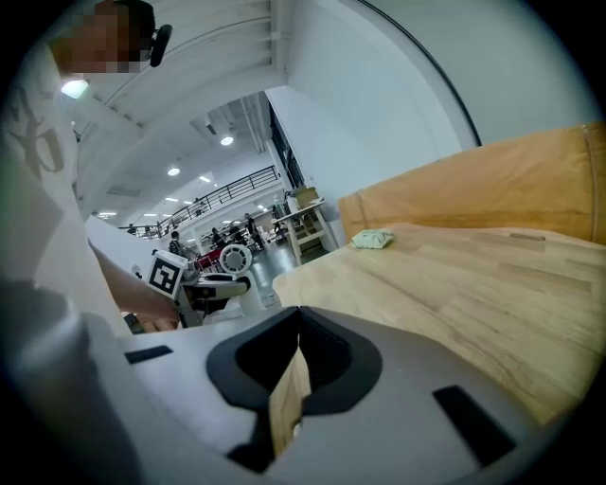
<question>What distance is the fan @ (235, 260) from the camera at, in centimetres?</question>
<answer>The depth is 25.9 cm.</answer>
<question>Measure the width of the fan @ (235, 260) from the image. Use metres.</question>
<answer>Maybe 0.063 m.</answer>
